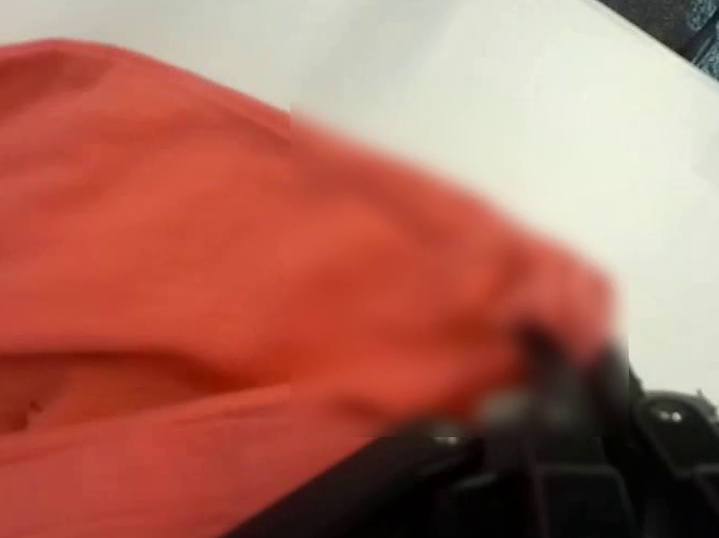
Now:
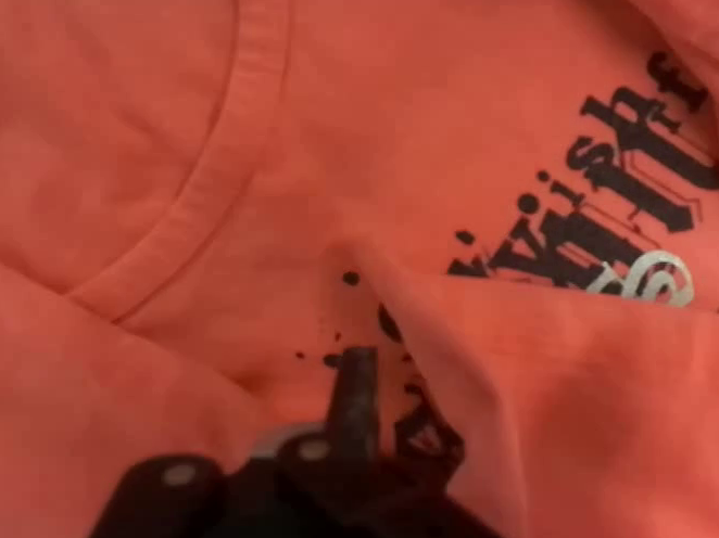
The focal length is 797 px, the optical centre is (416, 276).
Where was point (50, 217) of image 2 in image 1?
out of view
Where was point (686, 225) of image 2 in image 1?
out of view
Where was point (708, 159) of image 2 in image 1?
out of view
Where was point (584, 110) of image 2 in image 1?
out of view
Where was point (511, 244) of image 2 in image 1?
out of view
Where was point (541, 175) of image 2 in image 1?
out of view
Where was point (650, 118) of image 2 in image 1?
out of view
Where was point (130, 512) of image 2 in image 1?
on the gripper
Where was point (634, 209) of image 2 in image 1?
out of view
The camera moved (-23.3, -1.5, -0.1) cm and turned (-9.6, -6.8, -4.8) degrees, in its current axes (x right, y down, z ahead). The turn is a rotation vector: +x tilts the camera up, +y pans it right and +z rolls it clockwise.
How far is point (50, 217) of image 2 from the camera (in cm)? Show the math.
In image 1: out of view, so can't triangulate
Estimated depth ≈ 19.5 cm
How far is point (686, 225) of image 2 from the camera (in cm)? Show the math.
In image 1: out of view, so can't triangulate
Estimated depth ≈ 20.1 cm
